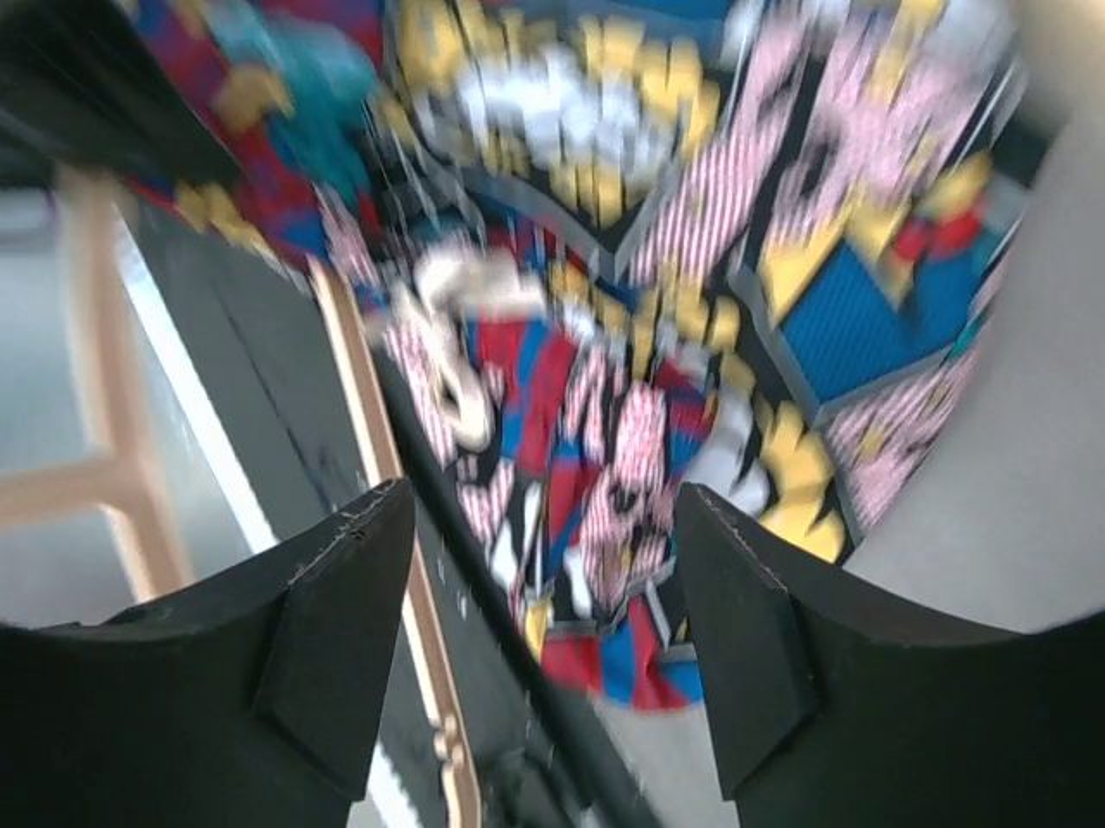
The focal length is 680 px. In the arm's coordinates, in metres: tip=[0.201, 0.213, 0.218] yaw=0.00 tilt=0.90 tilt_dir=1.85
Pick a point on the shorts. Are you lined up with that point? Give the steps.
Shorts: pixel (691, 311)
Spot straight below the gripper: (666, 449)
Gap right in the image ~ 0.009 m
Gap up in the image ~ 0.063 m
Image right, in the arm's axes = (cos(yaw), sin(yaw)) = (cos(0.00), sin(0.00)) = (1.000, 0.000)
Image up, in the arm's axes = (-sin(yaw), cos(yaw)) = (0.000, 1.000)
Move = gap right * image right + gap up * image up = 0.009 * (1.000, 0.000) + 0.063 * (0.000, 1.000) = (0.009, 0.063) m
New position = tip + move = (0.201, 0.213) + (0.009, 0.063) = (0.210, 0.276) m
Length of the move = sqrt(0.009**2 + 0.063**2) = 0.064 m
Lined up (within 0.02 m)? 0.064 >= 0.02, so no
